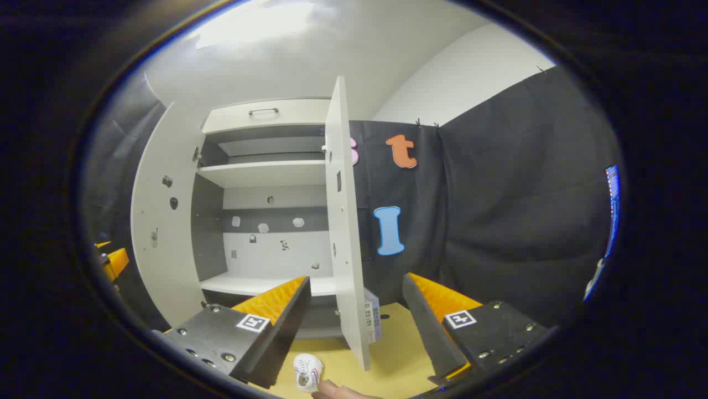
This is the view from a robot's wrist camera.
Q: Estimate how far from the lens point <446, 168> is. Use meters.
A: The depth is 1.107 m.
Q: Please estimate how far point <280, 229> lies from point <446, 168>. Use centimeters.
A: Estimated: 111.9 cm.
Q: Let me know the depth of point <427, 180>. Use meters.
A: Roughly 1.071 m.
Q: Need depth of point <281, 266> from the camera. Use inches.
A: Depth: 27.0 in.
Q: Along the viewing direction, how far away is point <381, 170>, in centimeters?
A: Close to 104.9 cm.
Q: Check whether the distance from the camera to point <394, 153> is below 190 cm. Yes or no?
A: yes
